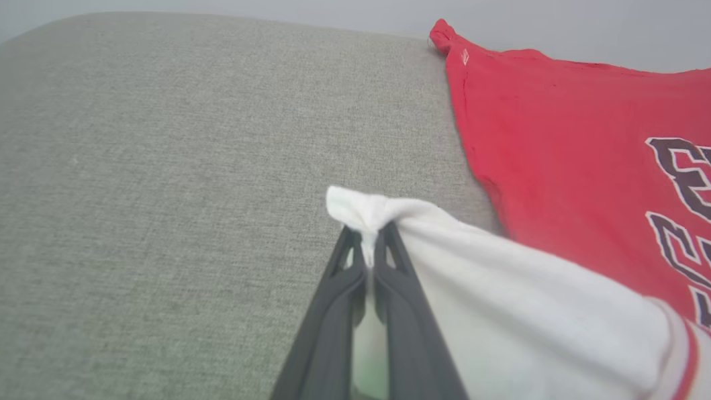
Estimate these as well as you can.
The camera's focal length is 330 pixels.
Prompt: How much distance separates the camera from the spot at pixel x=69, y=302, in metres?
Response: 0.13

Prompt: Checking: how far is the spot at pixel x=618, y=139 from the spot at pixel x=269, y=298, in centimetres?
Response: 26

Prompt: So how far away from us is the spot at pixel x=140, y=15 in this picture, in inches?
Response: 13

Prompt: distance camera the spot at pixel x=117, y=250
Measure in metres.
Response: 0.15

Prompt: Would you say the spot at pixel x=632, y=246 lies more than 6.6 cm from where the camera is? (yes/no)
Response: yes

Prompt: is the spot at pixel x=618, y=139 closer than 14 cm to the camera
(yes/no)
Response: no

